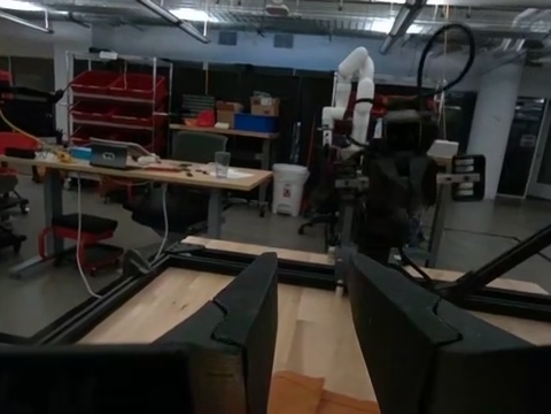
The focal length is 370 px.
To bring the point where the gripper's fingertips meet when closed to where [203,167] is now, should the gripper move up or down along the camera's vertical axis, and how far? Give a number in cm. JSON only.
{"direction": "up", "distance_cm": 28.6}

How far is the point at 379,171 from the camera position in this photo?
438 mm

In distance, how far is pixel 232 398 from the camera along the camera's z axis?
52 millimetres

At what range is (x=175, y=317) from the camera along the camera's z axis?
1.690 ft

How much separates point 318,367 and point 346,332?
93mm

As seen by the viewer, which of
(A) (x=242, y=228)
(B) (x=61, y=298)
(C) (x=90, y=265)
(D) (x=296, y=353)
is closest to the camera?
(D) (x=296, y=353)

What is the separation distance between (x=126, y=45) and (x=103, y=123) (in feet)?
5.88

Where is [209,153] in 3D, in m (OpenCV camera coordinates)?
(-0.503, -0.408, 2.853)

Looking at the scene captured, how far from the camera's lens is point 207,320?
67mm

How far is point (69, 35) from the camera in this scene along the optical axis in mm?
4993

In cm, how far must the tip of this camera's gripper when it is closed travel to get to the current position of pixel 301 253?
68.4

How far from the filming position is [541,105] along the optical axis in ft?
16.49

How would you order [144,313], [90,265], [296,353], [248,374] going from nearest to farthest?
[248,374]
[296,353]
[144,313]
[90,265]

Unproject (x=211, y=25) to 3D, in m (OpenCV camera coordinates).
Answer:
(-0.842, -2.394, 4.920)

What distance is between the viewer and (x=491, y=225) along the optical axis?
4368 millimetres

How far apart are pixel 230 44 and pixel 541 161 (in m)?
4.60

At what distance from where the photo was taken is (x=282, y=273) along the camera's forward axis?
663 millimetres

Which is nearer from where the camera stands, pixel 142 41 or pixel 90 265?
pixel 90 265

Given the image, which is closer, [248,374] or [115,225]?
[248,374]

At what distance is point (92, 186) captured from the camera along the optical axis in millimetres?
3954

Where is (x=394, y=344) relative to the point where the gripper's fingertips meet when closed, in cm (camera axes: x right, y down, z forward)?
(1.2, 0.8, -3.5)

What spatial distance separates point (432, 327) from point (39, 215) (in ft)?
14.03

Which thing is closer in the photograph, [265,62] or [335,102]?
[335,102]

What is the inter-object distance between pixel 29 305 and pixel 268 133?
105.08 inches

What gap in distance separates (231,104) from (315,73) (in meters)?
1.08

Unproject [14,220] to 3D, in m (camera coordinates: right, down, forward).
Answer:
(-2.369, 0.120, 3.368)

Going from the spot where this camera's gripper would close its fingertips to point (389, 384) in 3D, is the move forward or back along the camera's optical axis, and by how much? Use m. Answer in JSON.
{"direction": "back", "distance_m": 0.032}
